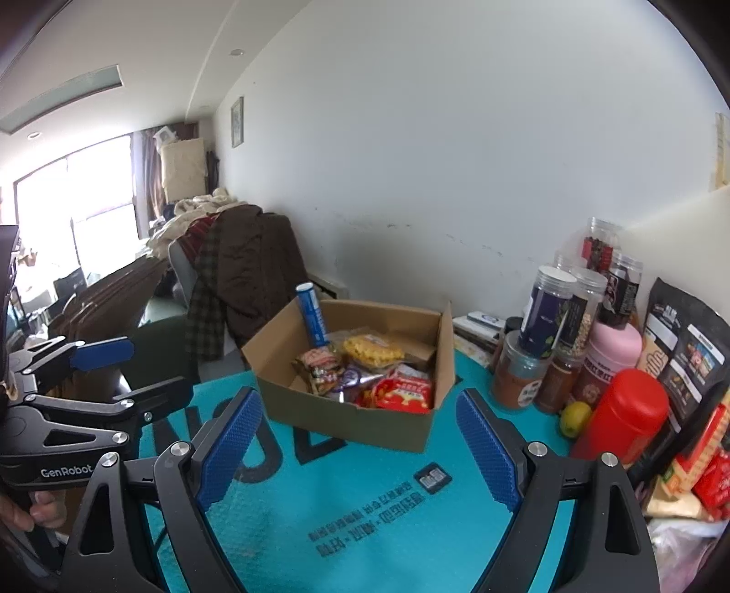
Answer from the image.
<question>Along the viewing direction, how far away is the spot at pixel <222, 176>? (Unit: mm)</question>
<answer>2248</answer>
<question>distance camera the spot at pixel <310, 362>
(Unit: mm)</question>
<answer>426</answer>
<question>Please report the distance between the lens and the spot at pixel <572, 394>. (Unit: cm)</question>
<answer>34.7</answer>
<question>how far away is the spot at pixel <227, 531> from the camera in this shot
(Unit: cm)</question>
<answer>21.8</answer>
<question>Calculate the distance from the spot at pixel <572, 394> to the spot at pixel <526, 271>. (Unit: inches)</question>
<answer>10.5</answer>
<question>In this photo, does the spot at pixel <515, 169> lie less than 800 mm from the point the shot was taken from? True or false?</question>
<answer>True.</answer>
